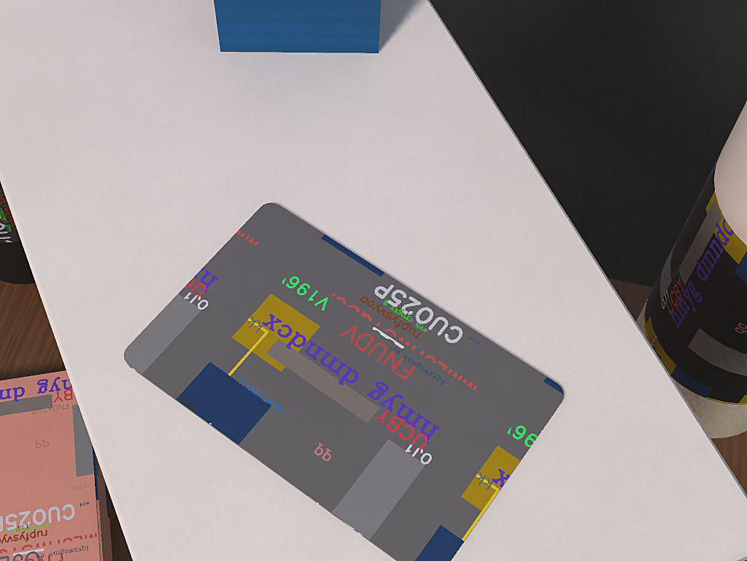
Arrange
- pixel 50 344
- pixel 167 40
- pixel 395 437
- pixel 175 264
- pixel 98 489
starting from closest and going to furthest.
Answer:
1. pixel 395 437
2. pixel 175 264
3. pixel 167 40
4. pixel 98 489
5. pixel 50 344

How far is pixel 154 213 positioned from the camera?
268 mm

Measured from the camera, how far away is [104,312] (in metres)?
0.25

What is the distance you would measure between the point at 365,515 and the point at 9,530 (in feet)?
0.95

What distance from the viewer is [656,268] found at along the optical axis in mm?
1064

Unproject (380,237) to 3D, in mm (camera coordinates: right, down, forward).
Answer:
(2, -10, 266)

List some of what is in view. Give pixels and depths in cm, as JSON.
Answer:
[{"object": "card", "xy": [347, 385], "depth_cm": 24.6}]

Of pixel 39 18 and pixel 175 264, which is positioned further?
pixel 39 18

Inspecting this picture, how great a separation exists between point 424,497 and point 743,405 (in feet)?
1.00

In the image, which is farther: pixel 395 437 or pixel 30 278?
pixel 30 278

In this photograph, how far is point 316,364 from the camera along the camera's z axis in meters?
0.25

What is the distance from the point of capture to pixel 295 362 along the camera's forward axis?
0.25 meters

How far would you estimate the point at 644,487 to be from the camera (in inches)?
9.32

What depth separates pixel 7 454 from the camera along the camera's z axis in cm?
48.6

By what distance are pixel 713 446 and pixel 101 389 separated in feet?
0.45

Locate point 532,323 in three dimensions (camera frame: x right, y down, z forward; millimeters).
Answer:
(37, 10, 256)

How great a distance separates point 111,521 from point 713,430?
28.2 cm

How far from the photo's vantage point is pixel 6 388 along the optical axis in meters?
0.50
